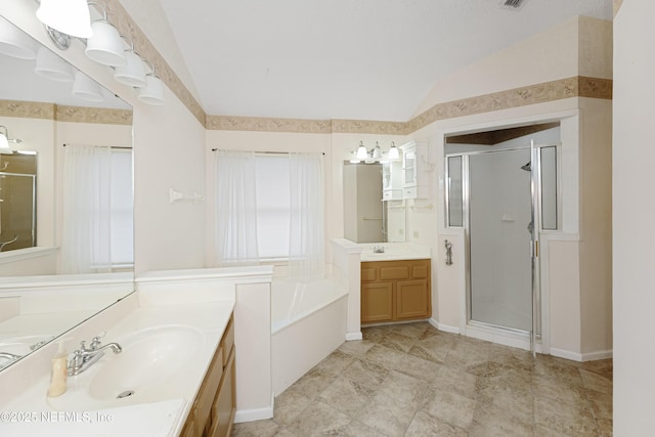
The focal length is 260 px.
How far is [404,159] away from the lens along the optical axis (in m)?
3.29

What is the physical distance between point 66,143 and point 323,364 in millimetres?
2251

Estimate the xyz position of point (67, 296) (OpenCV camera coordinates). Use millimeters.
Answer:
(-1025, 306, 1039)

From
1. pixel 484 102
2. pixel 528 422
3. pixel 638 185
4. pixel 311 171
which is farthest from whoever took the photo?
pixel 311 171

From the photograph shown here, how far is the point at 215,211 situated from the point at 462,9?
3034 mm

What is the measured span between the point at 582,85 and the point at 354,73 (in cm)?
200

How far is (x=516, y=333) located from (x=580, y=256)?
92 cm

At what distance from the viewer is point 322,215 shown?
3.30m

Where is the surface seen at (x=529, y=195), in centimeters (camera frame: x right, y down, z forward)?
(195, -22, 255)

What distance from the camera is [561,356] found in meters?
2.35

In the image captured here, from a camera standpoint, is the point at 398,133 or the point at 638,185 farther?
the point at 398,133

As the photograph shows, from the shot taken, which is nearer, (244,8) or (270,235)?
(244,8)

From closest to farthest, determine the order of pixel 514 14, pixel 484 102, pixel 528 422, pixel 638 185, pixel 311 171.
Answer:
1. pixel 638 185
2. pixel 528 422
3. pixel 514 14
4. pixel 484 102
5. pixel 311 171

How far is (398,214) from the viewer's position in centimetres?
357

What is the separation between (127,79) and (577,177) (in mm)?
3314

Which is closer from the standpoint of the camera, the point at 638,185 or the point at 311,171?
the point at 638,185

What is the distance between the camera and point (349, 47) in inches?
94.6

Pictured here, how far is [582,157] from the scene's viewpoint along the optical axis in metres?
2.28

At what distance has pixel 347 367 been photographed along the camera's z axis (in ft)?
7.39

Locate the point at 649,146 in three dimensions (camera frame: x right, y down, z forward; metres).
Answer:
(1.05, -0.23, 0.86)

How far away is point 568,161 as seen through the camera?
234cm

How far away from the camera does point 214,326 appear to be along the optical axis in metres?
1.22

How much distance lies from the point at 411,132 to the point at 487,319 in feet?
7.76
